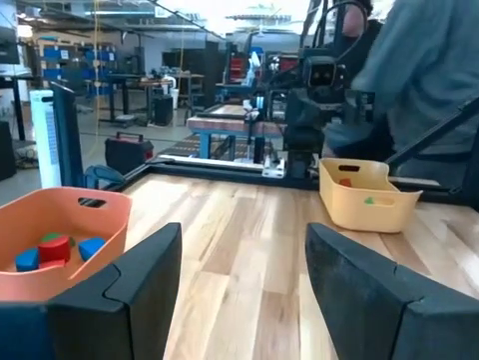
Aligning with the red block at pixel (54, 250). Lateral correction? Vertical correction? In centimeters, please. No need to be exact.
22 cm to the left; 16 cm down.
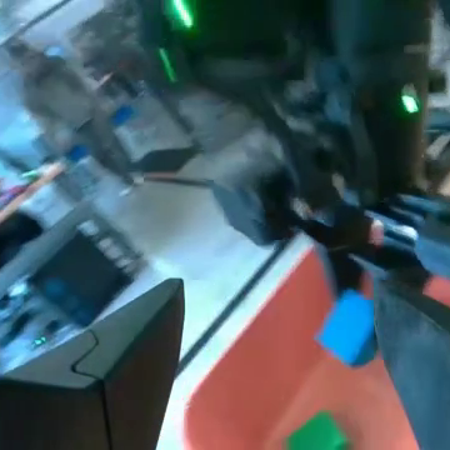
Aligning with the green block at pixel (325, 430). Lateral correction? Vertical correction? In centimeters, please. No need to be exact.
4 cm to the right; 17 cm down.
